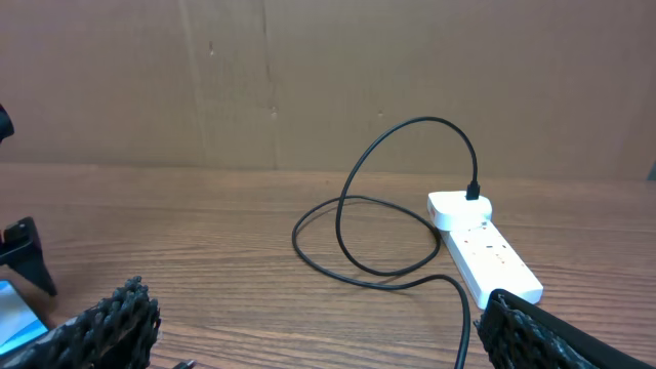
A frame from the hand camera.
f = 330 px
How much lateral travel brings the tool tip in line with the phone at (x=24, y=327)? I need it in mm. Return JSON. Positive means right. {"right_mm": -271}
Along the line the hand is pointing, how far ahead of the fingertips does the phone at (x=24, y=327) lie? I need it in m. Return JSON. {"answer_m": 0.14}
